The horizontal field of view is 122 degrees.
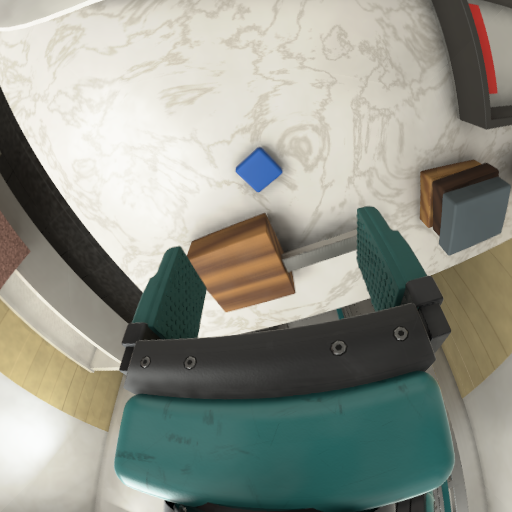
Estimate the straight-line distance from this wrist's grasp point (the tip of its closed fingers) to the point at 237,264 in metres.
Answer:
0.241

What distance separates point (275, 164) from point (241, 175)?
49mm

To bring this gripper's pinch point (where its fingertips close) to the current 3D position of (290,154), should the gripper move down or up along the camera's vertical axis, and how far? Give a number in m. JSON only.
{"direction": "up", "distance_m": 0.142}

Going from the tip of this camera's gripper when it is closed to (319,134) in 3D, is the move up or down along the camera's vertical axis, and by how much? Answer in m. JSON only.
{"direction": "up", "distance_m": 0.167}

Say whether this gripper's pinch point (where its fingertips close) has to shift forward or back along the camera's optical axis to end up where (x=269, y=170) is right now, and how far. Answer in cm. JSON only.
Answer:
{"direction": "forward", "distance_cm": 18.3}

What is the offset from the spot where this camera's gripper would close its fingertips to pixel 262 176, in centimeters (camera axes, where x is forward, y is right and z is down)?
(18.9, 0.0, -10.9)

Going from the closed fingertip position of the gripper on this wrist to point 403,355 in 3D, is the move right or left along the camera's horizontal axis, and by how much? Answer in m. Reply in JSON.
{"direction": "right", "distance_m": 0.029}

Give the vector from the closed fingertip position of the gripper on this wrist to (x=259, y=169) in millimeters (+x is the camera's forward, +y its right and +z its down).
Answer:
(183, -4, -117)

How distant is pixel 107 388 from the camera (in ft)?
6.992

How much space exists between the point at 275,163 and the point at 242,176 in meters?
0.049

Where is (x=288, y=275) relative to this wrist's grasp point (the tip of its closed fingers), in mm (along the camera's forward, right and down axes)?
(262, 45, 34)

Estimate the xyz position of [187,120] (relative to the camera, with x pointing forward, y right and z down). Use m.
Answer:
(0.283, -0.094, -0.185)

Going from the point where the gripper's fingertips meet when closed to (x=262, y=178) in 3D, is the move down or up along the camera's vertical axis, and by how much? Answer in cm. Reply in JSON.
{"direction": "up", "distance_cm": 10.6}

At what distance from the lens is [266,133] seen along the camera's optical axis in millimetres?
297

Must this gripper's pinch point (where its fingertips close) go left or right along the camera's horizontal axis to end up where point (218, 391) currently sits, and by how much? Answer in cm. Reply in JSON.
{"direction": "left", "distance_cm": 1.9}

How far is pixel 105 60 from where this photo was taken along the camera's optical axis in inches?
8.25

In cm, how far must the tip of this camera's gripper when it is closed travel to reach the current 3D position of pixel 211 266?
25.4

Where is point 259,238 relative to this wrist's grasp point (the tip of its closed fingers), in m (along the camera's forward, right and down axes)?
(0.207, -0.004, -0.023)

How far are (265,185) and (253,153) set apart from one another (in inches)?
1.96

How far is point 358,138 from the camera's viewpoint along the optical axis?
29.5cm
